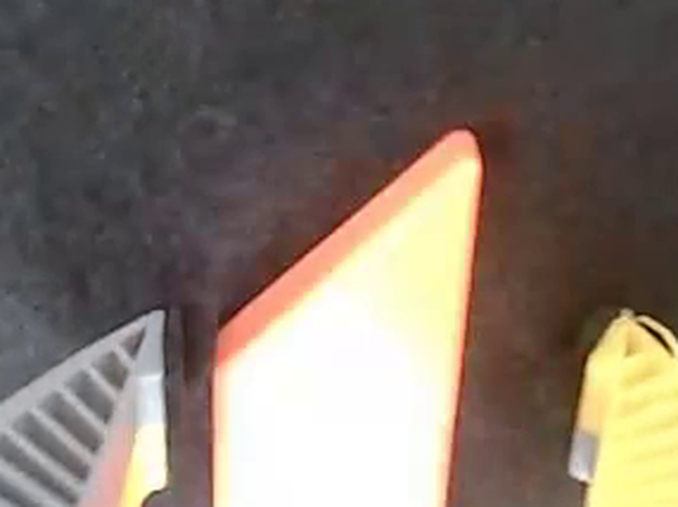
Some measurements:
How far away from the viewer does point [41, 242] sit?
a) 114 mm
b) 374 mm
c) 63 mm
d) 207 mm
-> a) 114 mm
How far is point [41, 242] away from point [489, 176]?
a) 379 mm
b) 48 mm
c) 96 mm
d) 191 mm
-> b) 48 mm
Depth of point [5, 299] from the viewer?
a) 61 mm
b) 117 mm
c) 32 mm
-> b) 117 mm
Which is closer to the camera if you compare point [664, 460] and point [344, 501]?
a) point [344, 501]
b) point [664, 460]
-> b) point [664, 460]
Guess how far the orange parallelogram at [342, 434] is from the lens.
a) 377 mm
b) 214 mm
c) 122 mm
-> c) 122 mm
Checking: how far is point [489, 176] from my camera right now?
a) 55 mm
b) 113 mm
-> b) 113 mm
